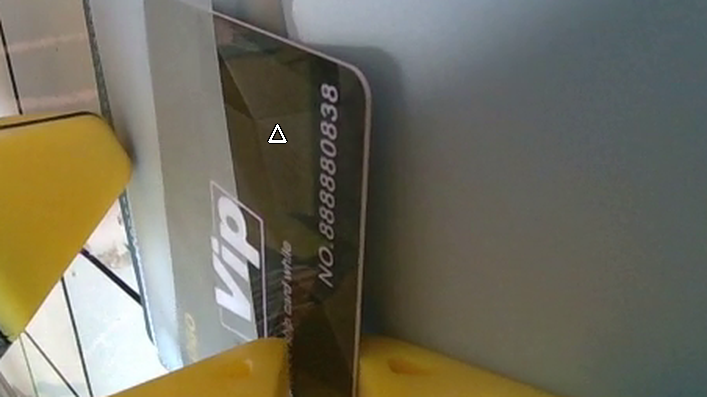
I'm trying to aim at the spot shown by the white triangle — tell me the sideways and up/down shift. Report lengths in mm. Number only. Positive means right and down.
[-6, -37]

